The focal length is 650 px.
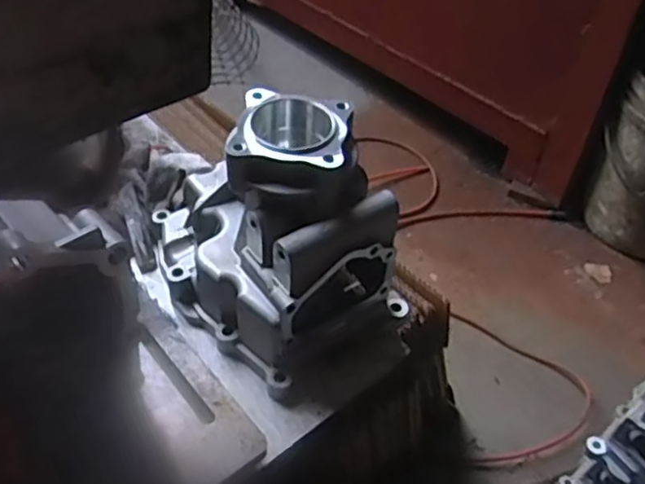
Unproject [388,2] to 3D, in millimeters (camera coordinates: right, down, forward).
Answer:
(167, -616, 1692)

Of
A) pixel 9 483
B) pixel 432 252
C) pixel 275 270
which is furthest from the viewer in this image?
pixel 432 252

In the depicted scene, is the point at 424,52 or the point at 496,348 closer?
the point at 496,348

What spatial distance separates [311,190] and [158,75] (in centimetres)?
22.9

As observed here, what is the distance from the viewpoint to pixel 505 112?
154.7cm

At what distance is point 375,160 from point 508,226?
1.179ft

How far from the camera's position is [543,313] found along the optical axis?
1.36 meters

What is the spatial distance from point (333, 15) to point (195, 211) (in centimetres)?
134.4

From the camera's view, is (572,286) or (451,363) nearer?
(451,363)

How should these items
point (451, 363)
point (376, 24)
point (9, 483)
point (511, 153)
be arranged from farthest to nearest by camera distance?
point (376, 24) > point (511, 153) > point (451, 363) > point (9, 483)

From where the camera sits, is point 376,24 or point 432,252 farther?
point 376,24

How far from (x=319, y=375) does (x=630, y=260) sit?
112.4cm

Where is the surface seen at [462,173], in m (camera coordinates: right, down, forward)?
(0.347, -0.170, 1.642)

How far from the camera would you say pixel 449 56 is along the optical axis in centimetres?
160.9

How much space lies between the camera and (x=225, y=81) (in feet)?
6.15

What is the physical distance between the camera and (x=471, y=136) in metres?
1.66

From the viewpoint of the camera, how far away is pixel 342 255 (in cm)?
52.9

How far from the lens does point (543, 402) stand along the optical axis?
3.961 feet

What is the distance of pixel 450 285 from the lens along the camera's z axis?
1.36 meters

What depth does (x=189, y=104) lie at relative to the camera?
3.117 ft

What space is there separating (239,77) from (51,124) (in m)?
1.65

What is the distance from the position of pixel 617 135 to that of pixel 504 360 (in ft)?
1.69

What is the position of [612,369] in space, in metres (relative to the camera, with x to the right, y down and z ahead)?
(0.545, 0.240, 1.265)
